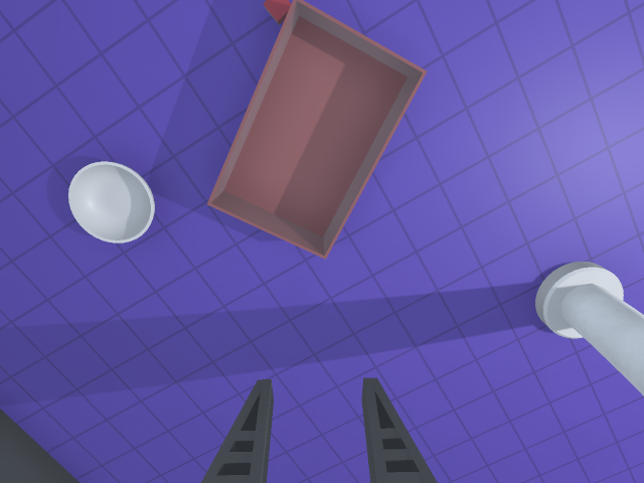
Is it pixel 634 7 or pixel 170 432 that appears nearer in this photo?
pixel 634 7

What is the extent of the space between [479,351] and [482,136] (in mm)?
257

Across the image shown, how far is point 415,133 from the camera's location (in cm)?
40.7

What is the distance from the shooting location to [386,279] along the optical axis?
0.46 m

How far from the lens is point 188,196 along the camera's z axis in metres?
0.42

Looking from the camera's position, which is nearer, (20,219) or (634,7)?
(634,7)

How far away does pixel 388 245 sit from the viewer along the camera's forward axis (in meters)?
0.45

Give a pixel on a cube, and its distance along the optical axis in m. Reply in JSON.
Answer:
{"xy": [278, 9], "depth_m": 0.353}

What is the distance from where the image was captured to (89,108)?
39.3 cm

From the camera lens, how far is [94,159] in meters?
0.41

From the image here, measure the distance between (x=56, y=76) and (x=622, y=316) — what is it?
22.86 inches

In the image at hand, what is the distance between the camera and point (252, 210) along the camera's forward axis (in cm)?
40.3

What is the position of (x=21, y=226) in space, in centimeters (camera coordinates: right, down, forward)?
(-32.1, -1.6, 43.1)

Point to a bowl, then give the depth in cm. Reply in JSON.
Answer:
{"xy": [111, 201], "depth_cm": 42.0}

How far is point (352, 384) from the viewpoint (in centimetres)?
50.5

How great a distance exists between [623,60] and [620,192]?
0.13 metres

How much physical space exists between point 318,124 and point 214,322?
0.835 feet

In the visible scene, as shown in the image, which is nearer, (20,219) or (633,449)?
(20,219)

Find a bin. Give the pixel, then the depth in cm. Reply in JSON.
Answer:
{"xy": [314, 130], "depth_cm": 40.1}

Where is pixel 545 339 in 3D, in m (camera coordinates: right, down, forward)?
(0.272, 0.119, 0.489)
